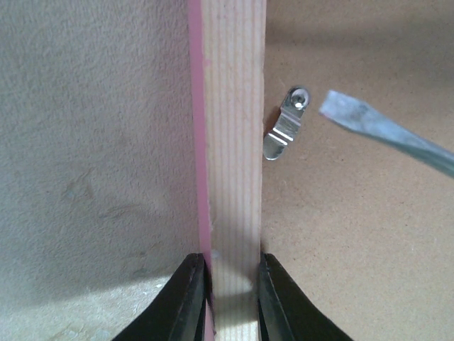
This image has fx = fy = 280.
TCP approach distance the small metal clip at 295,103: 13 millimeters
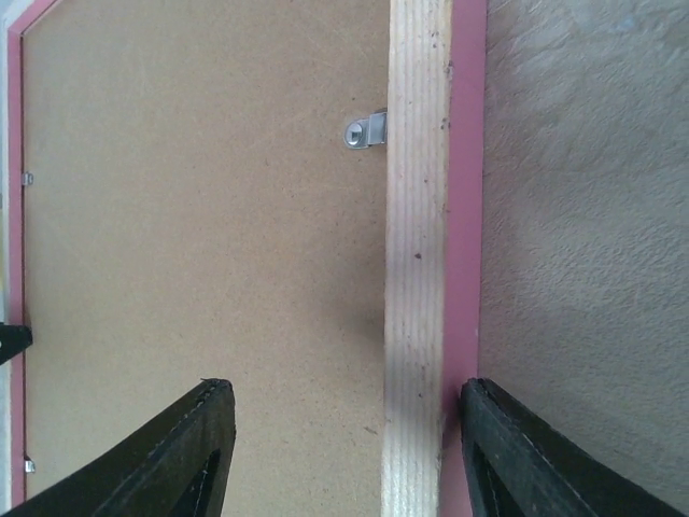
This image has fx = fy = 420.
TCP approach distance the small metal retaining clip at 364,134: 43 millimeters
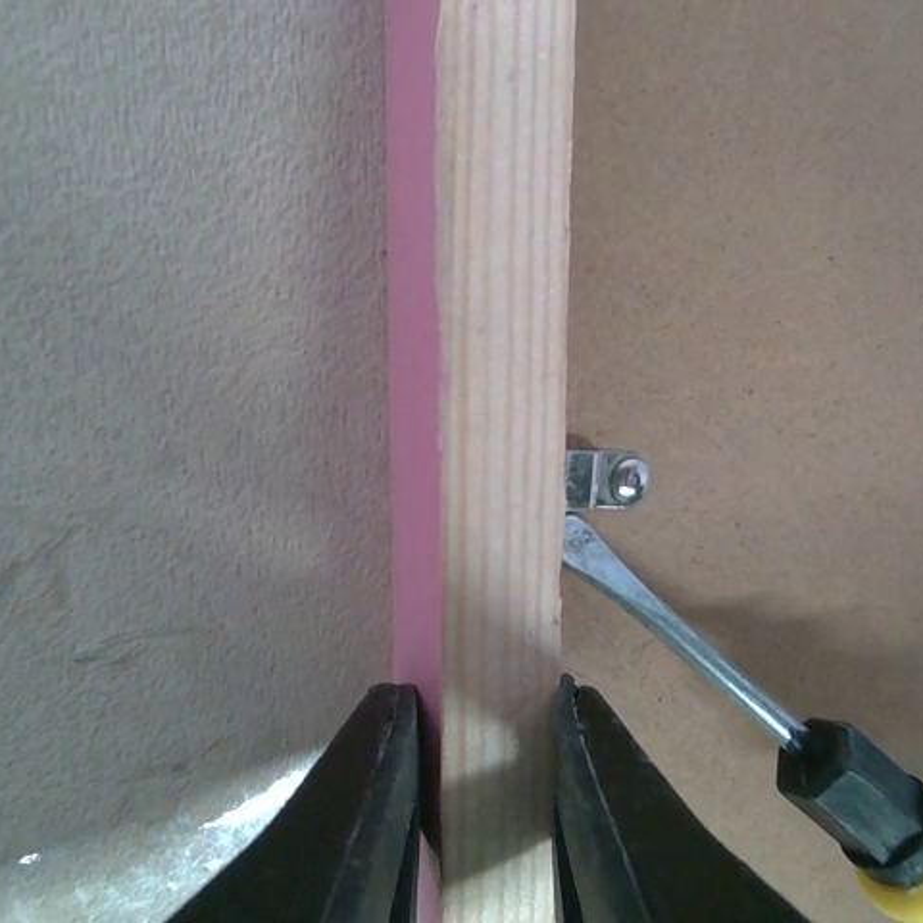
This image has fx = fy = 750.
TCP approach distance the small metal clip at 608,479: 21 millimeters
